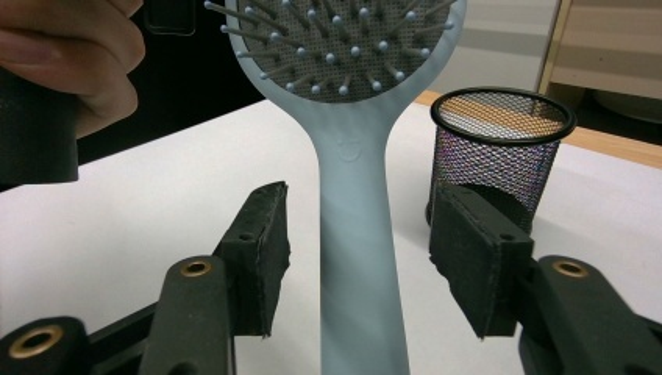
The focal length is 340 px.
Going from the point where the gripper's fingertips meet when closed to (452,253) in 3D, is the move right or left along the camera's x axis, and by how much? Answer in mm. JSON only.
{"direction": "right", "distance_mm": 22}

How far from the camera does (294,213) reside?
12.48 inches

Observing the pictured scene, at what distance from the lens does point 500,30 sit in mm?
1297

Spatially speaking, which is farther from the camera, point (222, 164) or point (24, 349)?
point (222, 164)

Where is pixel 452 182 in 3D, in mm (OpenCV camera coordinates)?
(86, -3, 241)

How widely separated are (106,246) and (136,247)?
0.097 ft

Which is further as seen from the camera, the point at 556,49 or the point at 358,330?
the point at 556,49

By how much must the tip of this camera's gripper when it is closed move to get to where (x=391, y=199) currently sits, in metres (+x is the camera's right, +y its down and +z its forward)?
(0.048, 0.005, 0.209)

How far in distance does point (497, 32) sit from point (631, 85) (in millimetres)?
478

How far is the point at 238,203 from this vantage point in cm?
33.7

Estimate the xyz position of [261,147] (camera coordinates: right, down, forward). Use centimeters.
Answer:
(-8.7, -5.0, 43.1)

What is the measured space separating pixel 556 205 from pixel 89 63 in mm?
334

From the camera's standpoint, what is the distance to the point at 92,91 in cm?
11.3

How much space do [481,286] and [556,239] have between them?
0.236 meters

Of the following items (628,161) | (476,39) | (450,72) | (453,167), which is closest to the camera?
(453,167)

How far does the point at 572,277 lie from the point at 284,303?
20.2 cm

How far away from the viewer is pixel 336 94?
0.100 m

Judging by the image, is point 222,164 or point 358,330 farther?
point 222,164

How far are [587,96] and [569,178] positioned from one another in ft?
5.654

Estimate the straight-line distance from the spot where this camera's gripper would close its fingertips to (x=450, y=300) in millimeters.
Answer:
151

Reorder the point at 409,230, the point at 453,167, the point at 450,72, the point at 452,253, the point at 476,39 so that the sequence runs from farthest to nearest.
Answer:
the point at 450,72
the point at 476,39
the point at 409,230
the point at 453,167
the point at 452,253

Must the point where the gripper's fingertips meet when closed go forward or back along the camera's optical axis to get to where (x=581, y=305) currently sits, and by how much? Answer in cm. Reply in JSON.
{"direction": "back", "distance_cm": 5.9}

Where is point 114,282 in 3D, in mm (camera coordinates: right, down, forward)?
(-170, 75, 266)

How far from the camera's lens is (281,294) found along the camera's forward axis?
243mm

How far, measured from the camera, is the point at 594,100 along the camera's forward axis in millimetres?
1633

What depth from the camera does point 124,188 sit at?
0.380 m

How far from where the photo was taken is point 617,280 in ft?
0.741
